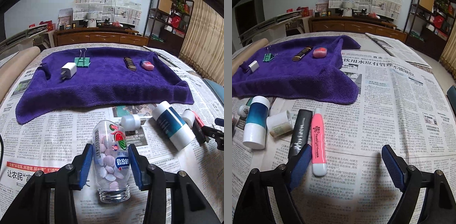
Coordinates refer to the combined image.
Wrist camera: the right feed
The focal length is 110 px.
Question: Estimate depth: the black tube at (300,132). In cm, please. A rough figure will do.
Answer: 12 centimetres.

